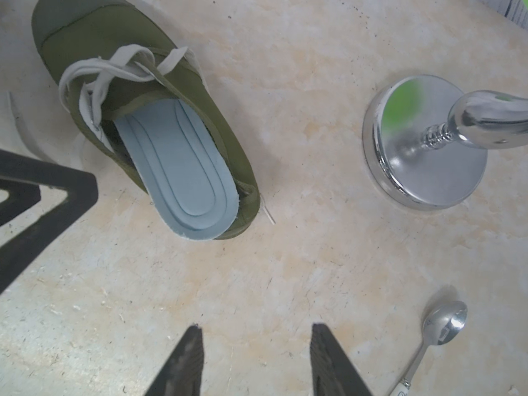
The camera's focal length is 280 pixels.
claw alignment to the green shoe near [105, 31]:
Left: 126 millimeters / up: 79 millimeters.
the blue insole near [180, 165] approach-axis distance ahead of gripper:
126 millimeters.
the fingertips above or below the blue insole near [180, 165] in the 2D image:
Below.
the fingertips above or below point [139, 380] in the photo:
Above.
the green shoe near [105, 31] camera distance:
226 millimeters.
